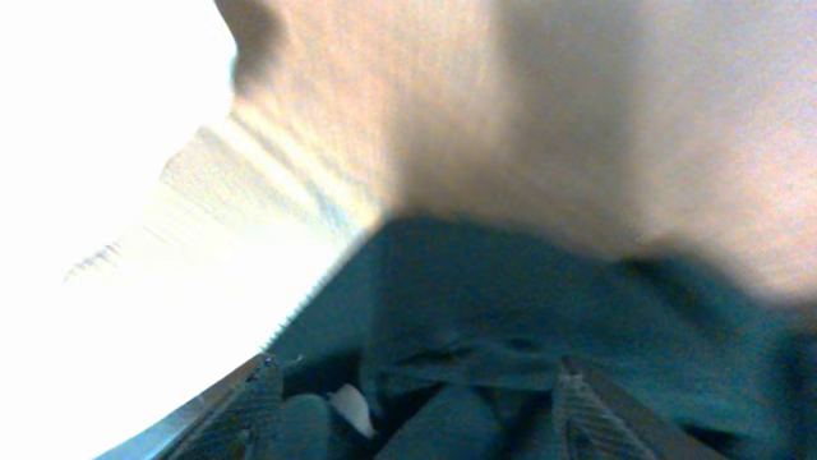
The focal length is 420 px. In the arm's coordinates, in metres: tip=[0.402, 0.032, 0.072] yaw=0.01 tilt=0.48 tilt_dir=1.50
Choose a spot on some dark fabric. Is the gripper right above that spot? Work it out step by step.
Dark fabric: at (443, 323)
Going straight down, the gripper lands at: (400, 310)
Offset right in the image ≈ 0.020 m
Offset up in the image ≈ -0.005 m
Image right, in the arm's axes = (cos(yaw), sin(yaw)) = (cos(0.01), sin(0.01)) = (1.000, 0.010)
Image up, in the arm's axes = (-sin(yaw), cos(yaw)) = (-0.010, 1.000)
Move = offset right × image right + offset up × image up = 0.020 × (1.000, 0.010) + (-0.005) × (-0.010, 1.000) = (0.020, -0.005) m
Target = tip + move = (0.402, 0.032) + (0.020, -0.005) = (0.422, 0.027) m
Length of the move = √(0.020² + (-0.005)²) = 0.021 m
Lined up (within 0.02 m)? 0.021 ≥ 0.02, so no
